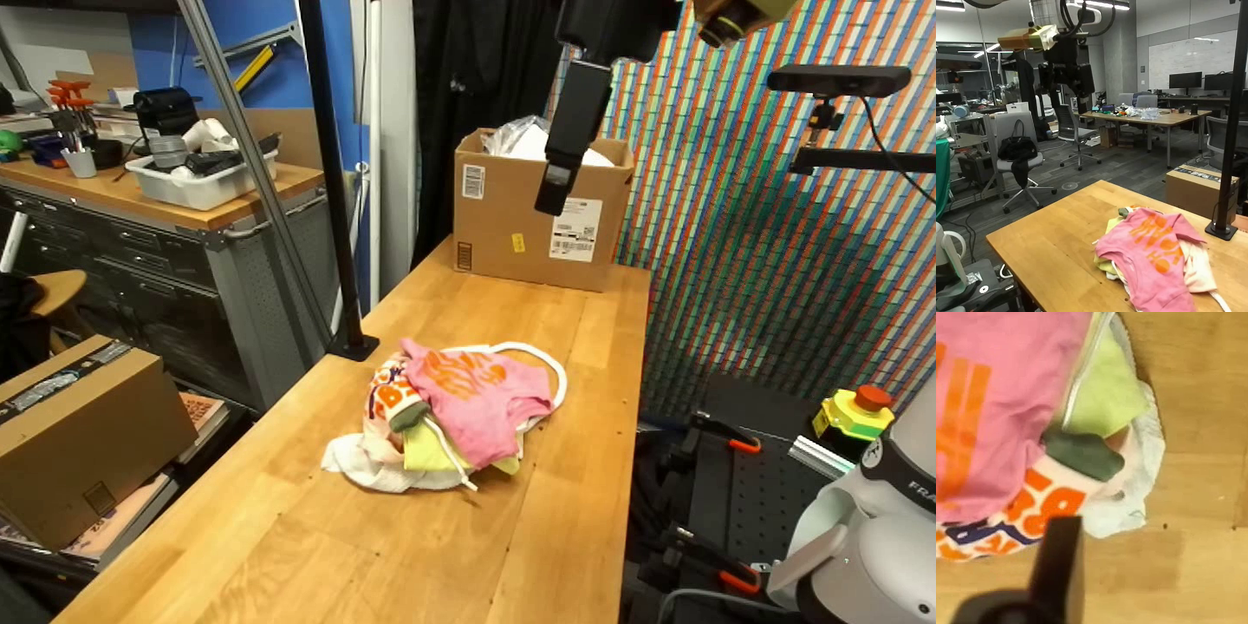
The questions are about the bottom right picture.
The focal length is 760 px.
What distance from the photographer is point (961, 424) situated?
540 millimetres

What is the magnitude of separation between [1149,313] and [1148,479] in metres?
0.143

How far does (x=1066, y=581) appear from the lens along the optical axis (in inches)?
5.11

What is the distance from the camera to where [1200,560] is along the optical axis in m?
0.716

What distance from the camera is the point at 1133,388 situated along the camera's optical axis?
54.9cm

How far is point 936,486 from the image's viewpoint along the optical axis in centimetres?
56.4

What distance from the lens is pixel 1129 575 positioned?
0.720 meters

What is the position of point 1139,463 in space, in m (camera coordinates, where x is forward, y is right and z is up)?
(0.635, 0.041, 0.004)

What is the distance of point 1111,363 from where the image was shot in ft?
1.748

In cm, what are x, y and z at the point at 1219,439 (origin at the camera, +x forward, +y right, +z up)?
(65.2, 11.1, 2.5)

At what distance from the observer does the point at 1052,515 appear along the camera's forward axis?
22.82 inches

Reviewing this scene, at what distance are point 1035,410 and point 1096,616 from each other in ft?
0.942

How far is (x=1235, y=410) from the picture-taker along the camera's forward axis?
0.639 m

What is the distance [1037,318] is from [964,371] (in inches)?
2.56

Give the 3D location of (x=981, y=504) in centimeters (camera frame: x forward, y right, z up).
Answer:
(55.6, -7.9, -2.6)
